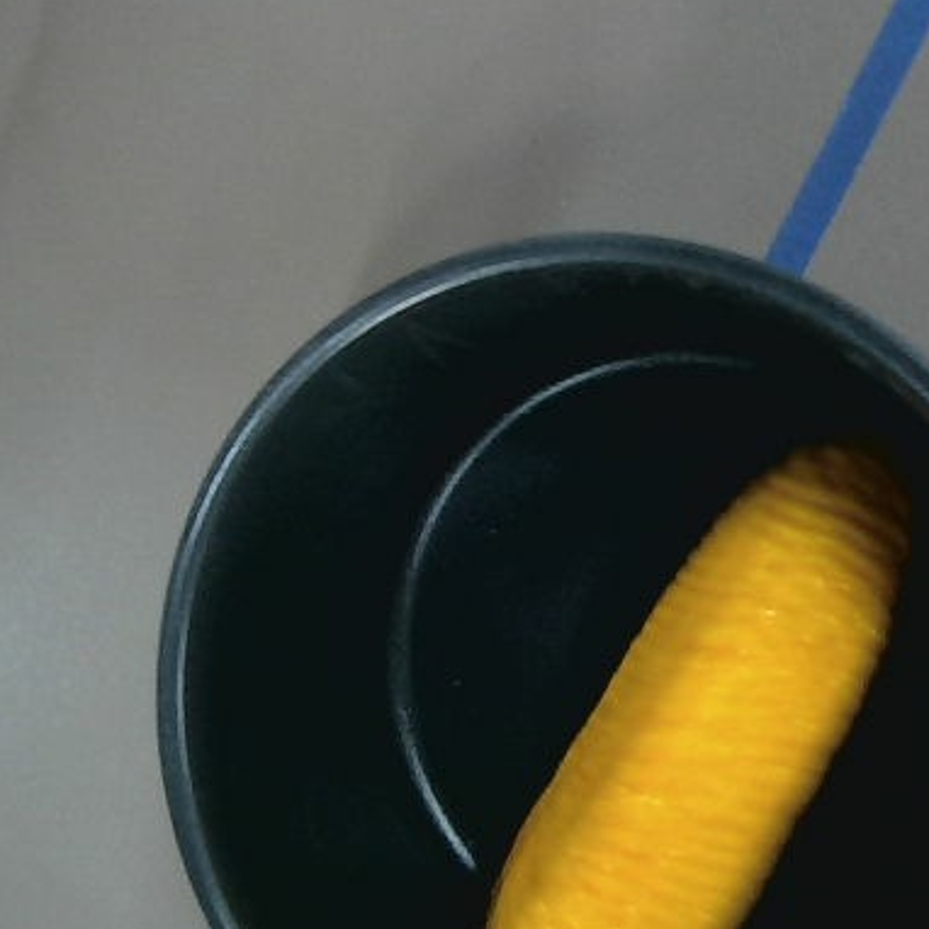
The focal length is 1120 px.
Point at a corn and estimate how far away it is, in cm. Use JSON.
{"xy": [655, 835], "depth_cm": 21.5}
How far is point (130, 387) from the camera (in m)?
0.332
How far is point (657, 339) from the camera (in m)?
0.253
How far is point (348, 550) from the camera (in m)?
0.269
